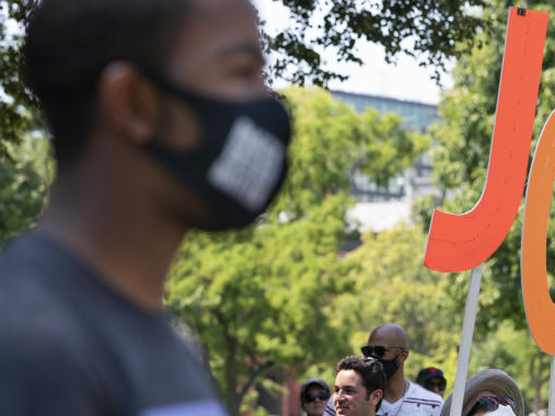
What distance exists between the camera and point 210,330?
36.1 metres

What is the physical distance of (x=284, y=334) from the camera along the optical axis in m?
35.9

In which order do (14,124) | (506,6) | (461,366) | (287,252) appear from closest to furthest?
(461,366), (14,124), (506,6), (287,252)

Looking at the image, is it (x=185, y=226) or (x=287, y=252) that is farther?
(x=287, y=252)

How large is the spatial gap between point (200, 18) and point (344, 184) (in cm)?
3577

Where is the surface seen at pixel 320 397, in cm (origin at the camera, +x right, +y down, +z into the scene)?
(29, 129, 850)

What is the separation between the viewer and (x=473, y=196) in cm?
2425

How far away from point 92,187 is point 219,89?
0.57 ft

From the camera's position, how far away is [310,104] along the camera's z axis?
124 feet

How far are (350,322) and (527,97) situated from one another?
37181 millimetres

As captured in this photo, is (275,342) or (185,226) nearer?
(185,226)

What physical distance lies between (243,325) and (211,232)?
34.0 m

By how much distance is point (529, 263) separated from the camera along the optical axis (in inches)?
221

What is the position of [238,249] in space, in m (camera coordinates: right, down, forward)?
(-1.08, 1.13, 34.53)

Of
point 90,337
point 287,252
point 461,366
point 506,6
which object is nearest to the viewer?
point 90,337

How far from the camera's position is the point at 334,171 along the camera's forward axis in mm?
36909

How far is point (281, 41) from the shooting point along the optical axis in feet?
41.1

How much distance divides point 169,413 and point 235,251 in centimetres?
3319

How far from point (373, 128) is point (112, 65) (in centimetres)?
3689

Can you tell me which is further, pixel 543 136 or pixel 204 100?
pixel 543 136

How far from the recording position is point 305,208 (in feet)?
118

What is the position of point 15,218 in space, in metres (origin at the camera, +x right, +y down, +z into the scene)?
(-5.27, 0.21, 25.33)

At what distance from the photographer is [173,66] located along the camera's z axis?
4.35 feet
